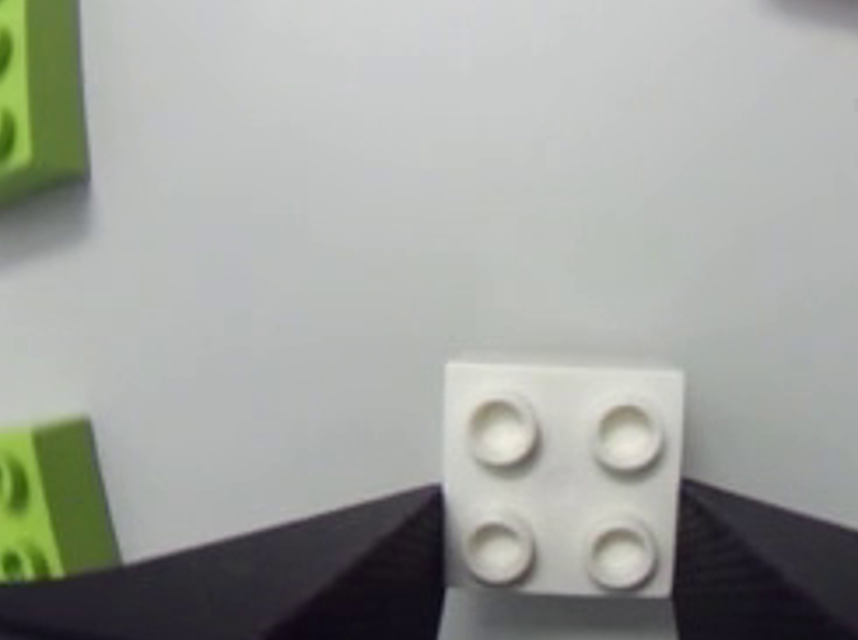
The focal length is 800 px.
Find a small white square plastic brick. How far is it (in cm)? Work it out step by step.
Pixel: (562, 480)
Edge pixels: (444, 477), (679, 483)
Span in the image = √((679 - 444)² + (483 - 477)²) = 235 px
Real span ≈ 3.4 cm
Depth = focal length × real span / span in the image = 800 × 3.4 / 235 = 11.6 cm
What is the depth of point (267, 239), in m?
0.129
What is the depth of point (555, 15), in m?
0.127
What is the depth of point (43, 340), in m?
0.132
